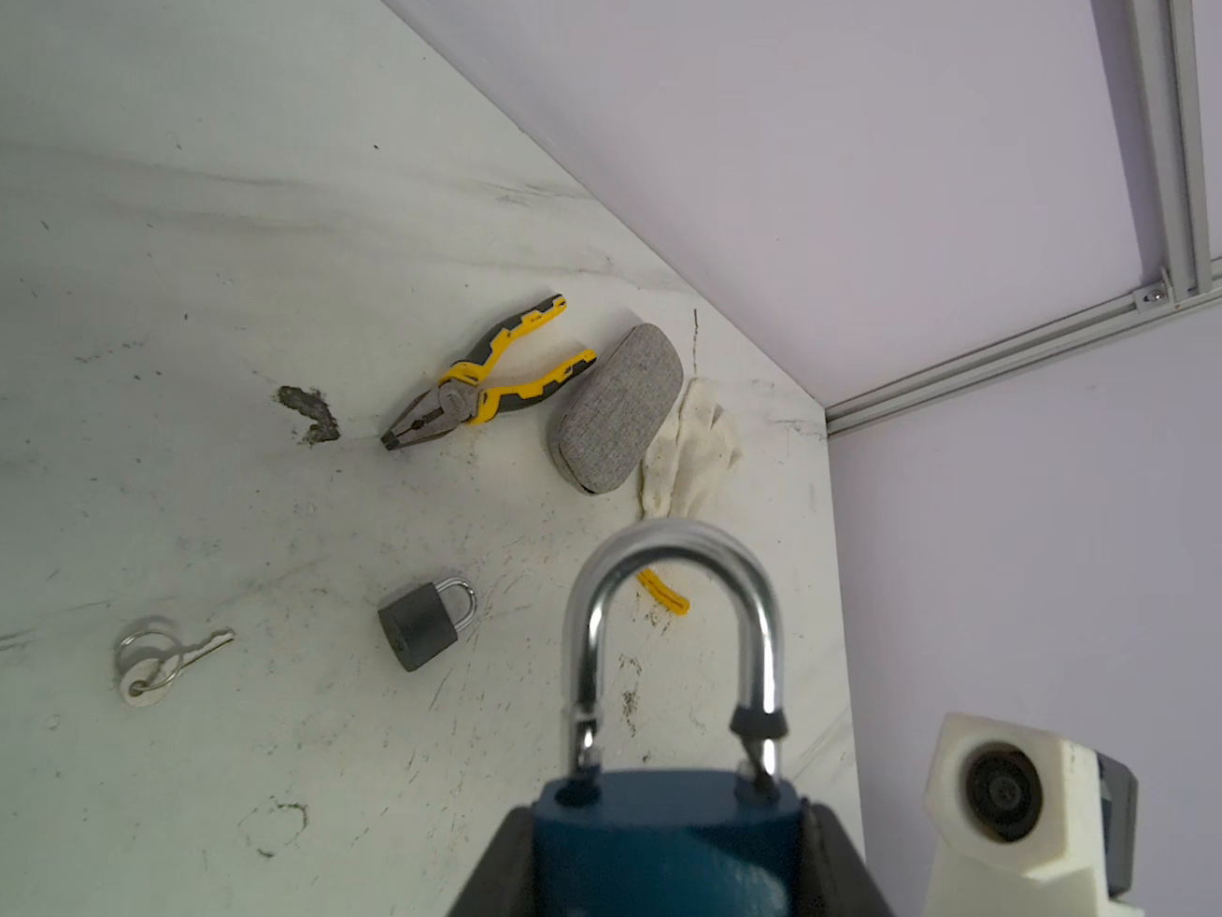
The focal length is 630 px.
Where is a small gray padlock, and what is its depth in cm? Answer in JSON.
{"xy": [418, 620], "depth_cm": 31.0}
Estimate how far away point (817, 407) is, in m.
0.800
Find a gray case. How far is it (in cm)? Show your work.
Location: (610, 417)
Edge pixels: (584, 382), (654, 435)
Size in pixels = √((654 − 584)² + (435 − 382)²) = 88 px
Physical size ≈ 6.0 cm
Distance from the camera = focal length × physical size / size in pixels = 630 × 6.0 / 88 = 43.0 cm
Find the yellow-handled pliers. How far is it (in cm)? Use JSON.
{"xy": [455, 406], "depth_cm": 35.3}
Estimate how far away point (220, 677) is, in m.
0.252
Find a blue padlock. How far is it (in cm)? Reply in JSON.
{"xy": [666, 853], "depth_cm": 8.2}
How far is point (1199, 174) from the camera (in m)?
0.502
